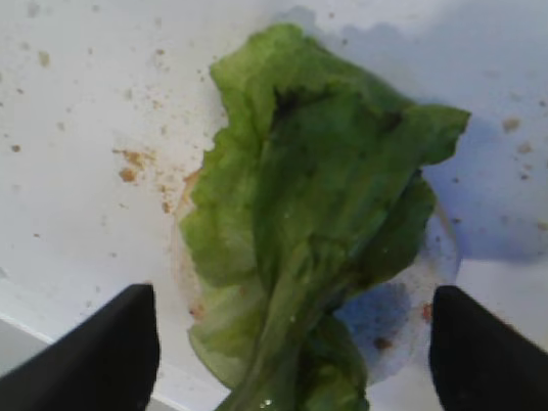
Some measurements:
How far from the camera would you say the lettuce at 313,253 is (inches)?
4.3 in
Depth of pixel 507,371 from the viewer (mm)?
81 mm
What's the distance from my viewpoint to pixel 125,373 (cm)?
10.2 cm
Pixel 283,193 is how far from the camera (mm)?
114 mm
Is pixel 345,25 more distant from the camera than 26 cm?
no
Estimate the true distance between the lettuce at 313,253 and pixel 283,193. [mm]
15 mm
